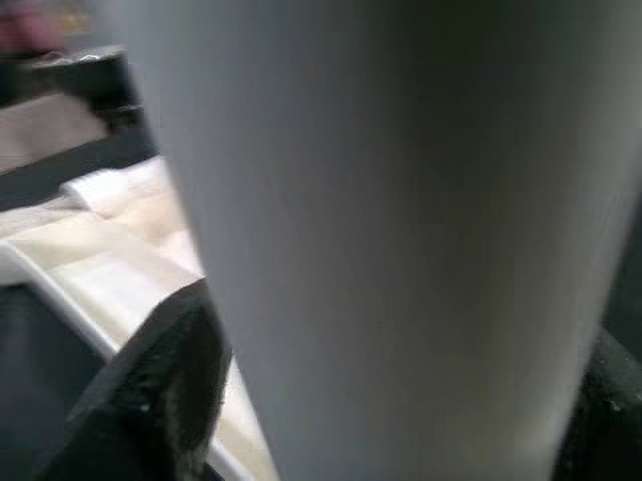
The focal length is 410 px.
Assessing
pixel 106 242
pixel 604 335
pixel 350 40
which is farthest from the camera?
pixel 106 242

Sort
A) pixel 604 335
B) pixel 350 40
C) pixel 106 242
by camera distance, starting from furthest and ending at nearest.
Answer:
pixel 106 242
pixel 604 335
pixel 350 40

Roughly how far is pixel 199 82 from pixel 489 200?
3.9cm

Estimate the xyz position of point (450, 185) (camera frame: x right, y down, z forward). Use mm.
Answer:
(15, -6, 49)

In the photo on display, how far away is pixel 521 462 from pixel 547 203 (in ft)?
0.138

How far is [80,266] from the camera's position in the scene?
0.802ft

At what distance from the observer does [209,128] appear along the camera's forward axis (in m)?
0.052

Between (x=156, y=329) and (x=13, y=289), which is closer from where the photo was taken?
(x=156, y=329)

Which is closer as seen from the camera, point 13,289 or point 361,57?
point 361,57

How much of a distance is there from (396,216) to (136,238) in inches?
9.93

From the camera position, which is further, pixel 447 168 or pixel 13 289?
pixel 13 289

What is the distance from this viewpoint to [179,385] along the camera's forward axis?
64 millimetres

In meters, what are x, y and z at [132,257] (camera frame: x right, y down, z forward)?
(-0.116, 0.013, 0.248)

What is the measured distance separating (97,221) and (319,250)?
274 mm

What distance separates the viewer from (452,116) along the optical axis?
0.152 ft

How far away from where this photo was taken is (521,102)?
0.047 m

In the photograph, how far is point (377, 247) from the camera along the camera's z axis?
0.052 metres

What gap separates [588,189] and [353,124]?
36mm

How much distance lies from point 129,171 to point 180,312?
0.287 metres

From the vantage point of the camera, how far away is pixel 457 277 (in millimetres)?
54

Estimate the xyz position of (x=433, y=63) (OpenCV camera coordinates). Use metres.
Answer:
(0.012, -0.019, 0.044)

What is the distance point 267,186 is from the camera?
5.2 cm

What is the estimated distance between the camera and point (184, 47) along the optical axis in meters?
0.049
